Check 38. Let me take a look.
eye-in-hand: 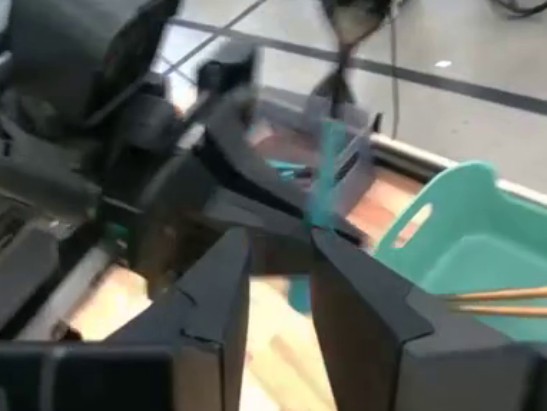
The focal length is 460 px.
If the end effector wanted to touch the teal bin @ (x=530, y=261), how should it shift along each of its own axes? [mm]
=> 225 mm to the right / 148 mm down / 224 mm forward.
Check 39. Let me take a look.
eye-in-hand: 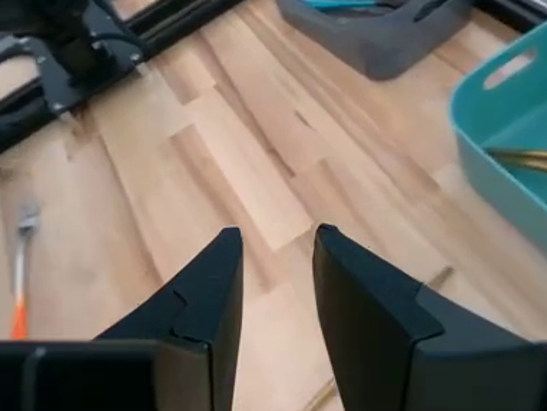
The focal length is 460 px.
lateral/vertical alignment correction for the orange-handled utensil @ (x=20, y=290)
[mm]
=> 215 mm to the left / 207 mm down.
